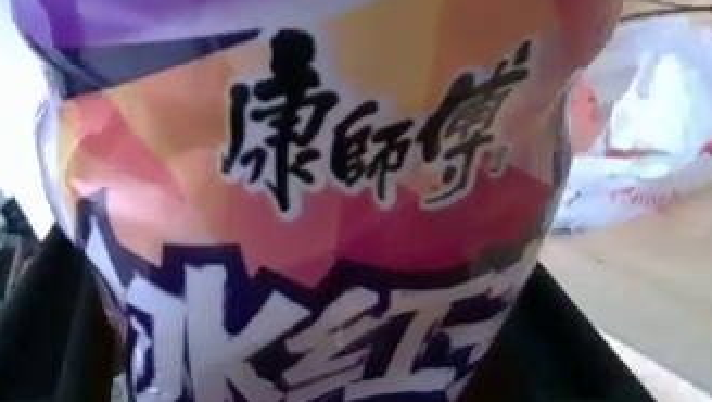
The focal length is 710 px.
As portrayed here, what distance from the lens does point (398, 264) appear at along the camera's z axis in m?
0.07

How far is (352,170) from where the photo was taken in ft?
0.21

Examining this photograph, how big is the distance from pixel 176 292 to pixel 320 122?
0.02 m

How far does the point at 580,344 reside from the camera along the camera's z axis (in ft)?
0.30

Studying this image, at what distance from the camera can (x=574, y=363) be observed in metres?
0.09

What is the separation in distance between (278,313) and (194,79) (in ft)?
0.08

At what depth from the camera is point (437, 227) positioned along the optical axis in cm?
6.9

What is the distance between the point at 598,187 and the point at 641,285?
0.09 metres

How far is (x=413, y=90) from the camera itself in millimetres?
60

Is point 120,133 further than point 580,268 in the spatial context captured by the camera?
No

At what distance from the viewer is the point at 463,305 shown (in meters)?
0.08

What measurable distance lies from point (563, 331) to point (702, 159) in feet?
1.78

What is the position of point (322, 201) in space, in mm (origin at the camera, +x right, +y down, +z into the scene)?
(-3, 0, 64)

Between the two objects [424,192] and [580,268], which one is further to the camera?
[580,268]

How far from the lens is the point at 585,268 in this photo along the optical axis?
0.55 meters

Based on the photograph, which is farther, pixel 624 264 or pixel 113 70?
pixel 624 264

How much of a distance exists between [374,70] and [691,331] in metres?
0.45

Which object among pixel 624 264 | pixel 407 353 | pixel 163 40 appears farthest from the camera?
pixel 624 264

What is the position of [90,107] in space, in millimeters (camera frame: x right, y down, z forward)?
(-24, -8, 61)

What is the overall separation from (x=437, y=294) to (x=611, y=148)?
64.5cm

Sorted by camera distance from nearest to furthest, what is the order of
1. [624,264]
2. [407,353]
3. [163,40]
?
[163,40], [407,353], [624,264]

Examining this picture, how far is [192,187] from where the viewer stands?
62 millimetres

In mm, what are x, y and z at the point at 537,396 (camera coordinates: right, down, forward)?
(20, 22, 85)
